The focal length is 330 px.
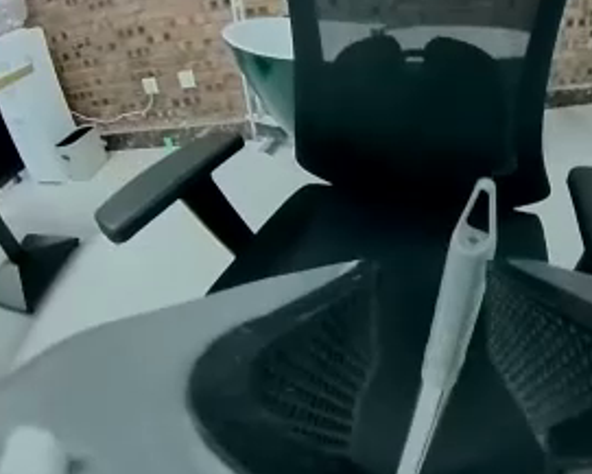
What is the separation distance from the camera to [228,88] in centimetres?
162.4

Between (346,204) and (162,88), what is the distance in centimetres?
151.9

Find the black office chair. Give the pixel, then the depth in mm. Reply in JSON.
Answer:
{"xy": [424, 77], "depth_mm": 423}

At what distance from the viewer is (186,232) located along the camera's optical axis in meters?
1.44

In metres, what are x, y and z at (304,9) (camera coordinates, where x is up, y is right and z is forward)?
(0.357, -0.010, 0.462)

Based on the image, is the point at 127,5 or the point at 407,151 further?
the point at 127,5

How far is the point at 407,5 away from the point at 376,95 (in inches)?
5.97

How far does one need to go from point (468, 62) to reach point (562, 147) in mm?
1154

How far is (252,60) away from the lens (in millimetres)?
900

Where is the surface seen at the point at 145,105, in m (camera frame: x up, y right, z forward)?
(0.648, -0.872, 1.808)

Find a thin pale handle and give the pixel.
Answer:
[442,361]

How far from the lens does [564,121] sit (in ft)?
3.96

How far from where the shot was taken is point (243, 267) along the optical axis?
1.868ft

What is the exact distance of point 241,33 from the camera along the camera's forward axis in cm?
106.0

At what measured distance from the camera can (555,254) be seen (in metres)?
0.82

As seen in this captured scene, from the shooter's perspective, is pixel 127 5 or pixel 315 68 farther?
pixel 127 5

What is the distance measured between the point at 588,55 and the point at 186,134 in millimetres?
2267

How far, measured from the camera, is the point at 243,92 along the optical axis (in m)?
1.62

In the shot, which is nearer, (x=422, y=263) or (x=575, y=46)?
(x=422, y=263)
